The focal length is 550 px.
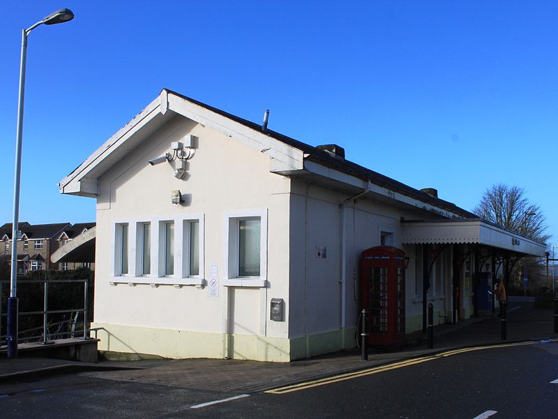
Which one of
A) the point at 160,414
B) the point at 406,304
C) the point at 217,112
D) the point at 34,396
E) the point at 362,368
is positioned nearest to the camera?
the point at 160,414

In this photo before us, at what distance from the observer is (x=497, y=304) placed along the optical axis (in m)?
28.6

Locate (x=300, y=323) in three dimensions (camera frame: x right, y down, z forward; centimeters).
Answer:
(45, 242, 1168)

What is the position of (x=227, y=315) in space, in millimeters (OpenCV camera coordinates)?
(-1155, 2350, 12242)

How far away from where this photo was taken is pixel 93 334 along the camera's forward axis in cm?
1463

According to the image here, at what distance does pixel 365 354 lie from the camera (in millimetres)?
11297

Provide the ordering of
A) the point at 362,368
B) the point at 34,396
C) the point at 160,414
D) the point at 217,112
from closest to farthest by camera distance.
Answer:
the point at 160,414, the point at 34,396, the point at 362,368, the point at 217,112

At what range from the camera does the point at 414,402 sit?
7570 millimetres

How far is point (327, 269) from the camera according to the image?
41.8ft

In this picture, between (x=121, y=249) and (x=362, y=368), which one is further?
(x=121, y=249)

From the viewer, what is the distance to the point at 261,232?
38.8 ft

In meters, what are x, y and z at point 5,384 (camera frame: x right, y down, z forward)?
(-4.67, 2.98, 9.38)

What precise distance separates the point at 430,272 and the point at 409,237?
1.33 m

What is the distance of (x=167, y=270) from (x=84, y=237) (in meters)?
3.91

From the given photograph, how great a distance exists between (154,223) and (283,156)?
438cm

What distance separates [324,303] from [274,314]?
1607 millimetres

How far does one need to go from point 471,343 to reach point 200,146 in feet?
27.7

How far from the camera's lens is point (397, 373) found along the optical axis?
9.83m

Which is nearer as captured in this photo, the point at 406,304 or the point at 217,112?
the point at 217,112

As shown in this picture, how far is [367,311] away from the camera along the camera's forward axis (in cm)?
1337

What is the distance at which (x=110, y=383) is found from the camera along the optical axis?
9531 millimetres

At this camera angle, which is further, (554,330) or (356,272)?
(554,330)

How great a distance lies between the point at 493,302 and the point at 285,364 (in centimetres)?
1646
